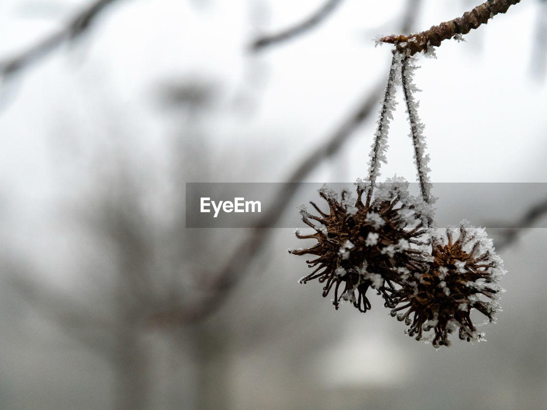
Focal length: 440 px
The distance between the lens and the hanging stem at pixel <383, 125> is 11 centimetres.
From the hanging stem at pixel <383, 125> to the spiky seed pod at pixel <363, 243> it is 3 centimetres.
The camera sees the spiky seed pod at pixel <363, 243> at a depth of 10 centimetres.
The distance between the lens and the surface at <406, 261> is 11 centimetres.
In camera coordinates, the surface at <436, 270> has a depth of 11 centimetres.
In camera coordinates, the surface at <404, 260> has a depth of 11 centimetres.
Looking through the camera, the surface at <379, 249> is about 10 centimetres away.
